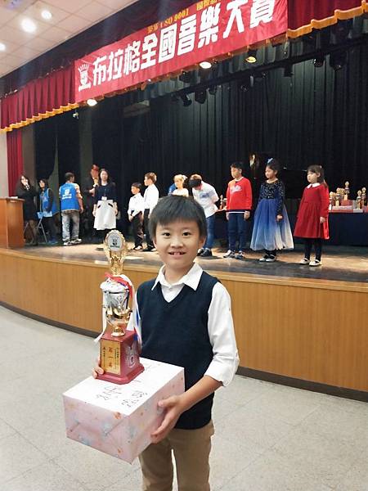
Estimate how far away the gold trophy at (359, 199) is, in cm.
480.3
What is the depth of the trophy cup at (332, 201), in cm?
499.2
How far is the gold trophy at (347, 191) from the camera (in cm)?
518.8
